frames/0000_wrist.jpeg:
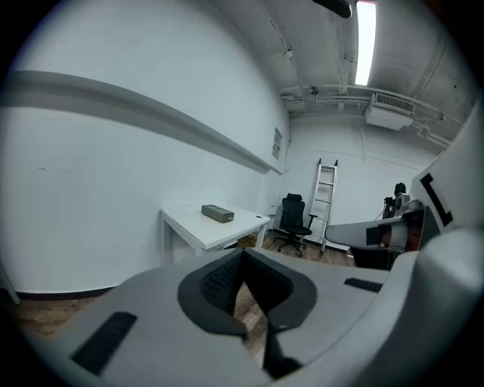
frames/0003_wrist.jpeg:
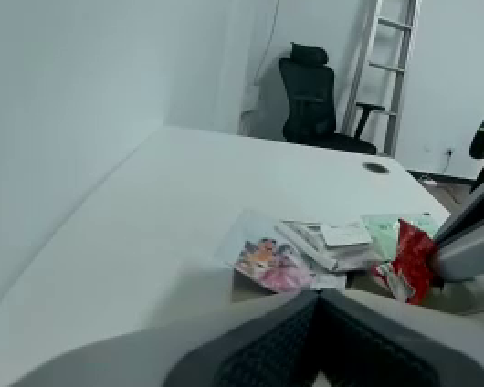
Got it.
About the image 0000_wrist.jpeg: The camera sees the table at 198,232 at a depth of 57.6 centimetres.
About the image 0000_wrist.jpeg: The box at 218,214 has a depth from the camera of 81.1 centimetres.
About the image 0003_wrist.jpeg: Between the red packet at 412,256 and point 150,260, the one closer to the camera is the red packet at 412,256.
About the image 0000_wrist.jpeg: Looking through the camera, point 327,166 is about 207.7 centimetres away.
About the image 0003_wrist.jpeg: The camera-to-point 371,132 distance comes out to 229.6 centimetres.
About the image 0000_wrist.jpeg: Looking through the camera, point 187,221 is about 69.6 centimetres away.
